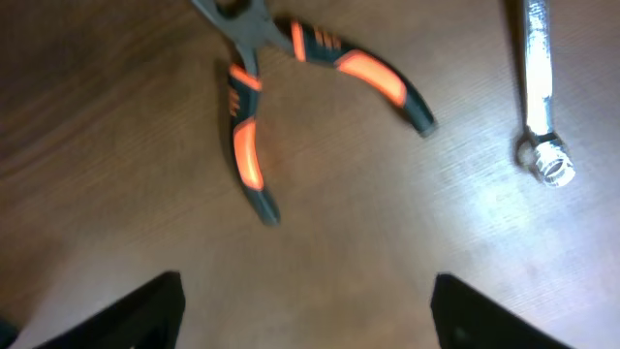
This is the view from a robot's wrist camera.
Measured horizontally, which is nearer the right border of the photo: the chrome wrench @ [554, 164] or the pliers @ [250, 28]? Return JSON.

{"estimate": "the chrome wrench"}

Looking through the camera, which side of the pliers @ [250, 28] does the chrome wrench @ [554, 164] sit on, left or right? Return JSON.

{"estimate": "right"}

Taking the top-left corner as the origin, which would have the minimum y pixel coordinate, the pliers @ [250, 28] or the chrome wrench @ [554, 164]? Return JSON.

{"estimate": "the pliers"}

